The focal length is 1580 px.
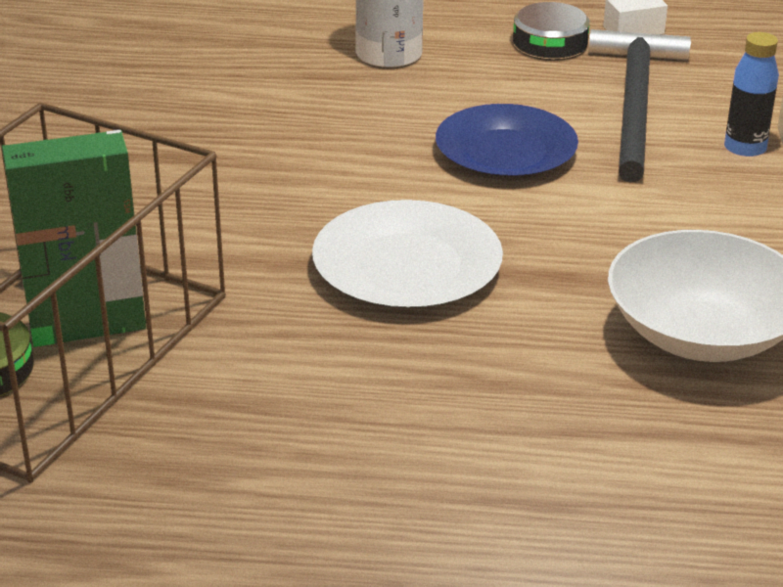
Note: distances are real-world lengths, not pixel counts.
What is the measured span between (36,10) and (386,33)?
1.437 feet

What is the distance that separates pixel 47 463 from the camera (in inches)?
47.35

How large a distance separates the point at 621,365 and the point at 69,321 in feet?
1.516

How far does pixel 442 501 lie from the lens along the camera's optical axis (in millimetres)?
1179

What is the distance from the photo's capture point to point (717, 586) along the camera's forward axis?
111.0 centimetres

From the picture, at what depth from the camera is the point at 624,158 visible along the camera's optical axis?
1.544 m

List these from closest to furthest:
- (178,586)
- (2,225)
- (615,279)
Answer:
(178,586), (615,279), (2,225)

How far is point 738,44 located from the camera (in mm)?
1797

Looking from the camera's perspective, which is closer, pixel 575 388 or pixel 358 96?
pixel 575 388

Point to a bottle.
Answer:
[753,97]

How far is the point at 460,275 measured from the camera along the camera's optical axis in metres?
1.409

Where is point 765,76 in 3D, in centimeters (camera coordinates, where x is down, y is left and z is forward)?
(-21.2, -36.5, 154.4)

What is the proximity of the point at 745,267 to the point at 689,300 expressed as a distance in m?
0.057

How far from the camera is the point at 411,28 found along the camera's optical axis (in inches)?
67.73

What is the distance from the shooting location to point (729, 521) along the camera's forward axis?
1.163 meters

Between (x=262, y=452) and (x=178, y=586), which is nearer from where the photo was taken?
(x=178, y=586)

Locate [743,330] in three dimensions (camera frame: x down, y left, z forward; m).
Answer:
(0.031, -0.300, 1.349)

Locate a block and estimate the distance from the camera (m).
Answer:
(635,16), 1.790 m

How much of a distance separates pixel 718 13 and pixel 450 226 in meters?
0.583
